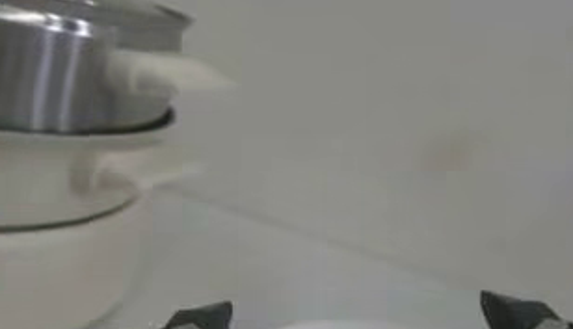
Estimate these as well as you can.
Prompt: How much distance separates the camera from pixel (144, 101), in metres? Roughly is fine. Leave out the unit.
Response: 0.39

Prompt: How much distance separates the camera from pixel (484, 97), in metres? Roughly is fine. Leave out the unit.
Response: 0.66

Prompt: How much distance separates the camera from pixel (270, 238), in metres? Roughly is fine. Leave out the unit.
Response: 0.68

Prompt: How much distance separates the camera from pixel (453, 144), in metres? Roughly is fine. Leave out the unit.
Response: 0.68

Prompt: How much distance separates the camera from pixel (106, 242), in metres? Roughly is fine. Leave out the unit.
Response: 0.41

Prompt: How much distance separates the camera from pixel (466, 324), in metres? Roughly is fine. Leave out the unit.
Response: 0.59

